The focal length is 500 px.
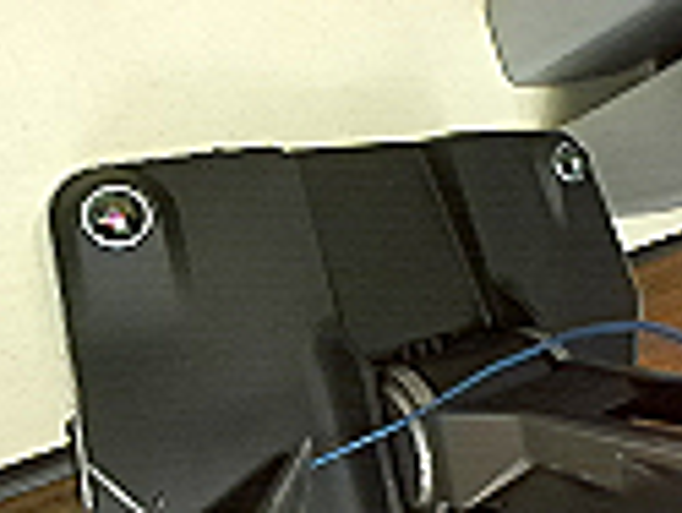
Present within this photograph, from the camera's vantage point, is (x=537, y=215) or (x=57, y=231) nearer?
(x=57, y=231)

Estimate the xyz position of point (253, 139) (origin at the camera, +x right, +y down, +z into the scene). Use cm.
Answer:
(-13.6, -18.5, 79.5)

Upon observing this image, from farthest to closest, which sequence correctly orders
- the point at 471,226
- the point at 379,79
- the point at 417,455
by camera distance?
the point at 379,79 → the point at 471,226 → the point at 417,455

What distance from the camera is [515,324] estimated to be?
0.540 meters

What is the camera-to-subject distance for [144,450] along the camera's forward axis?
0.420 m

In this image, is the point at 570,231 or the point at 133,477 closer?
the point at 133,477

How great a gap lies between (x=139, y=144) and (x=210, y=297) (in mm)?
386

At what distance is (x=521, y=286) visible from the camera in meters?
0.559

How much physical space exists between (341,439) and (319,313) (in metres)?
0.115

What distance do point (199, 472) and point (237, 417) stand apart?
0.052 meters

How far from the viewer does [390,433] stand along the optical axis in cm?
41.4

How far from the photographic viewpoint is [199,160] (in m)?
0.481

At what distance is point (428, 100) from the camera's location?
36.59 inches

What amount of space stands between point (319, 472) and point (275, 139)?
0.542 m

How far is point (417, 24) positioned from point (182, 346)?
2.562 feet

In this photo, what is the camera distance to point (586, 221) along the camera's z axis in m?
0.629

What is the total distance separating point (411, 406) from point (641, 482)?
0.193m

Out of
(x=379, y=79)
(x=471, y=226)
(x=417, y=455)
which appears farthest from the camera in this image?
(x=379, y=79)

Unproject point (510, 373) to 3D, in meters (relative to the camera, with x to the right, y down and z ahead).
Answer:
(0.144, 0.100, 0.411)

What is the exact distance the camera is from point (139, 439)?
421 mm

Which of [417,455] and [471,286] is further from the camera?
[471,286]

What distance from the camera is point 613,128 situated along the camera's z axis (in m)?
0.805

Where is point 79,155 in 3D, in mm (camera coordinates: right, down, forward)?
(-356, -138, 709)
